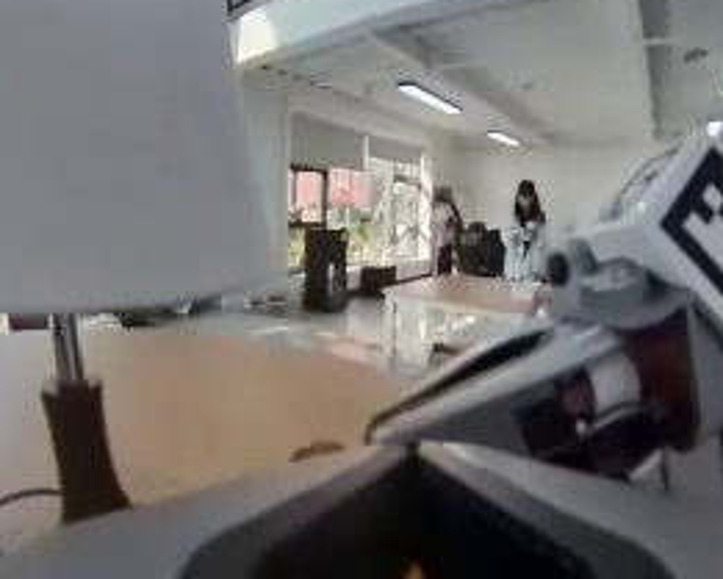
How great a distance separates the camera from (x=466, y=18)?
8.876ft

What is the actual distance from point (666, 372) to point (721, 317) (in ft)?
0.10

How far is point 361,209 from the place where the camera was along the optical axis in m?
5.77

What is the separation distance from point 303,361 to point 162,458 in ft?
1.01

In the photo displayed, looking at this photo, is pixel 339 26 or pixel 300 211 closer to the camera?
pixel 339 26

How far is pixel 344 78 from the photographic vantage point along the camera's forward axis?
14.183ft

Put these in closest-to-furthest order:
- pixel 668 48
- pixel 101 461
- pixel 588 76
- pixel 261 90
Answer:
pixel 101 461 < pixel 668 48 < pixel 588 76 < pixel 261 90

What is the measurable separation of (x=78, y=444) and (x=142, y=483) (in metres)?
0.16

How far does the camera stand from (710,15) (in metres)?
1.93

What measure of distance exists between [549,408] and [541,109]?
5350mm

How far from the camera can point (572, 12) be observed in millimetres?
2364

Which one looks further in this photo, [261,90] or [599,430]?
[261,90]

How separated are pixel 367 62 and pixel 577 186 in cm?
368.9

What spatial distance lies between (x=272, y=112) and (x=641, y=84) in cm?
388.8

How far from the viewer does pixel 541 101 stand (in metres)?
4.27

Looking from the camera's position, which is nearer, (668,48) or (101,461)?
(101,461)

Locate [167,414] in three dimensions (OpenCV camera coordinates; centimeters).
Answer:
(-21.2, 13.9, 43.6)

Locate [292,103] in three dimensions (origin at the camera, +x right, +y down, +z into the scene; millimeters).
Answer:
(-835, -2160, 4571)

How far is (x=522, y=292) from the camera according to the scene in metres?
2.44

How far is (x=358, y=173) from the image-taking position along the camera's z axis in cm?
563.2

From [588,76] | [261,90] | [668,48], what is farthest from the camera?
[261,90]

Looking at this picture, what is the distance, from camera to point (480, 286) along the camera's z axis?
114.39 inches

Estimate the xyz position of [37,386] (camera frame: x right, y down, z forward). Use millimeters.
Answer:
(-405, 129, 456)
